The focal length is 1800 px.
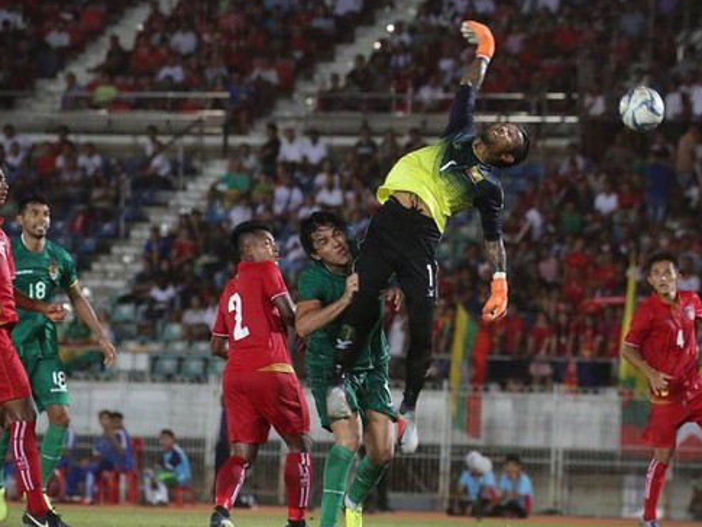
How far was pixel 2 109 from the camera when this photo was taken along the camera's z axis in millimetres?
39644

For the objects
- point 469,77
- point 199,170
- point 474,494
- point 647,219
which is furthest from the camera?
point 199,170

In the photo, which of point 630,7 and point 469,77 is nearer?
point 469,77

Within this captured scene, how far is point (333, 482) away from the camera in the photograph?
12.9 m

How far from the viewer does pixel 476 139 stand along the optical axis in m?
13.2

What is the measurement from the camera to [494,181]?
43.2 ft

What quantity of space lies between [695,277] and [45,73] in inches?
719

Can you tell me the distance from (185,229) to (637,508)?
432 inches

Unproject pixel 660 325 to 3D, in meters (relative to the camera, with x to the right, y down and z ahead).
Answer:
(2.89, 0.57, 16.78)

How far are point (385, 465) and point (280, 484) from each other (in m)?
14.1

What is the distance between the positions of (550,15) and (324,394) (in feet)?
79.6

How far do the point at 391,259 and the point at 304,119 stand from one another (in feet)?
78.1

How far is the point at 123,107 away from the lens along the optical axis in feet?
126

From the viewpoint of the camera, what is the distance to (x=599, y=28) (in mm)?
35360

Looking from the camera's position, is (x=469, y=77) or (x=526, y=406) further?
(x=526, y=406)

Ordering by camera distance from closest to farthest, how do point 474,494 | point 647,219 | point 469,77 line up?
point 469,77 < point 474,494 < point 647,219

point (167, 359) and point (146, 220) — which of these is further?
point (146, 220)

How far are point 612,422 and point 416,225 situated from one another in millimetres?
13604

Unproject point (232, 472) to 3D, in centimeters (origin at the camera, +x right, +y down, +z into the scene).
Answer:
(-90, 159, 1370)

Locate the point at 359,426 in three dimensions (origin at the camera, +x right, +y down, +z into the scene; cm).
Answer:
(6, 118, 1301)

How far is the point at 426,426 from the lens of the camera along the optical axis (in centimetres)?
2661

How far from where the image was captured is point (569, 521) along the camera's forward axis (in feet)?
78.0

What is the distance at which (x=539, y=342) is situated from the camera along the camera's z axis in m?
27.5
